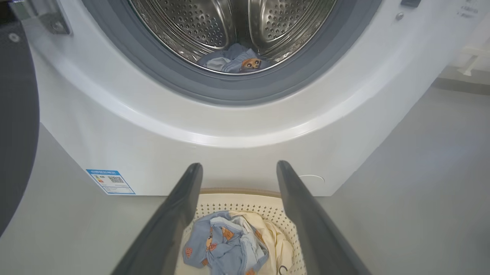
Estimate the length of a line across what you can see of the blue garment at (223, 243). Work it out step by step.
Actual size ≈ 15.8 cm
Edges: (192, 231), (265, 261)
Apparent size = sqrt((265 - 192)^2 + (261 - 231)^2) = 79 px
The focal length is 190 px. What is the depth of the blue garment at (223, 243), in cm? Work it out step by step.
Depth = focal length * actual size / apparent size = 190 * 15.8 / 79 = 38.0 cm
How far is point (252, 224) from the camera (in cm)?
38.9
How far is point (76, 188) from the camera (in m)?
0.45
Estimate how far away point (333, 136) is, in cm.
31.8
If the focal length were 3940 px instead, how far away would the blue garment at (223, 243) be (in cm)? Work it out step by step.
Depth = focal length * actual size / apparent size = 3940 * 15.8 / 79 = 788.0 cm
